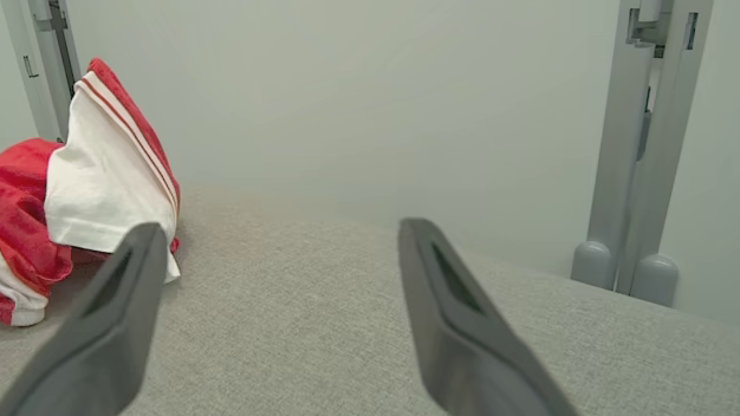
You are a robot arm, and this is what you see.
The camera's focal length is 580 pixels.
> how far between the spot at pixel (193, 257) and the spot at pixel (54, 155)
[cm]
Roughly 13.5 centimetres
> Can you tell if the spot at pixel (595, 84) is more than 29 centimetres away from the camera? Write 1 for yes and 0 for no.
1
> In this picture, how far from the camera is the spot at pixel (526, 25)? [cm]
Roughly 68.7 centimetres
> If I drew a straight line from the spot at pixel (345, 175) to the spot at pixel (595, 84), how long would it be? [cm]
Roughly 36.3 centimetres
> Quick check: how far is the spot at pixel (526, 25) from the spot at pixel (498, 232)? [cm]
Roughly 26.5 centimetres
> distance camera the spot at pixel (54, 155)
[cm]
Roughly 36.2 centimetres
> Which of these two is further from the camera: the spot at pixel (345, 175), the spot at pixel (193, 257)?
The spot at pixel (345, 175)
